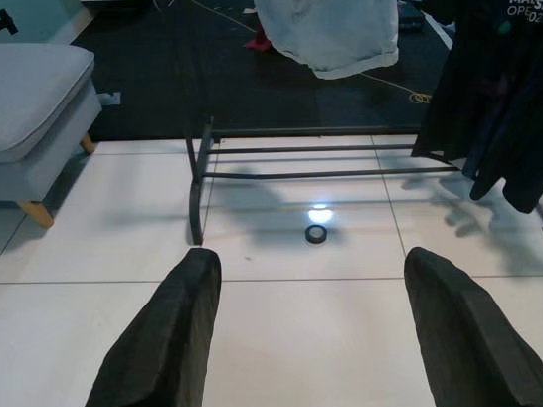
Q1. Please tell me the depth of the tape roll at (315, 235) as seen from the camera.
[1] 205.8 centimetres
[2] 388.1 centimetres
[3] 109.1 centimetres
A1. [3] 109.1 centimetres

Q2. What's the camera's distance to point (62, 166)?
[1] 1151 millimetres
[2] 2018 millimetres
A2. [1] 1151 millimetres

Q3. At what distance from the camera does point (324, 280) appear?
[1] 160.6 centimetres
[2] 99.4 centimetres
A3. [2] 99.4 centimetres

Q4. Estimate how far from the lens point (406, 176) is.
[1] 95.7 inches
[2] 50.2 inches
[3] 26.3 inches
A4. [2] 50.2 inches

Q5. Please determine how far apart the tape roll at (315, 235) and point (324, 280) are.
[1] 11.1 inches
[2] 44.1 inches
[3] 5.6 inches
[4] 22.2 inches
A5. [3] 5.6 inches

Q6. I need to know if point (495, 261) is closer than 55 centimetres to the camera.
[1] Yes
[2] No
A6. [2] No

